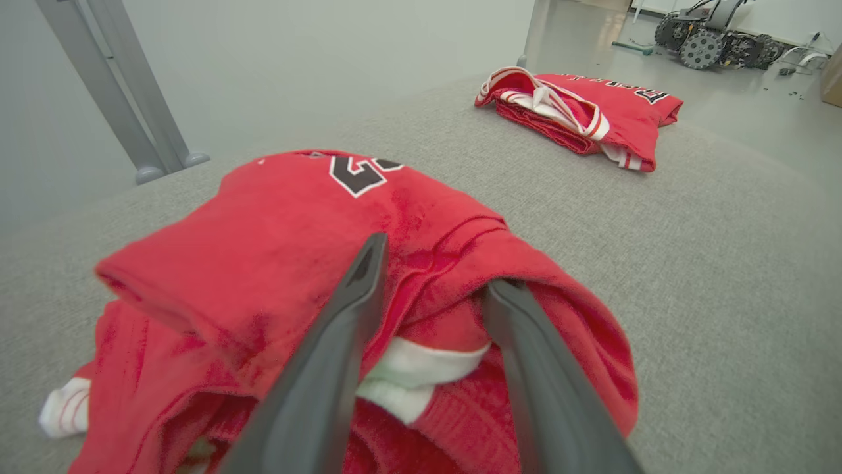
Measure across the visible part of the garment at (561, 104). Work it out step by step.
Physical size ≈ 17.9 cm
Endpoints: (486, 81), (657, 134)
Size in pixels = √((657 - 486)² + (134 - 81)²) = 179 px
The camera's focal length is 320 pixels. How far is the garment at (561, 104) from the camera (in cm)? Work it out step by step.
Distance = focal length · physical size / size in pixels = 320 · 17.9 / 179 = 32.0 cm
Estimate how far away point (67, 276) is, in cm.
17.6
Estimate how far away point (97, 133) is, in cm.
42.8
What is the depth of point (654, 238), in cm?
23.4
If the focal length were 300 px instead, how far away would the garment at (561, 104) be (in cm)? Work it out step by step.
Distance = focal length · physical size / size in pixels = 300 · 17.9 / 179 = 30.0 cm
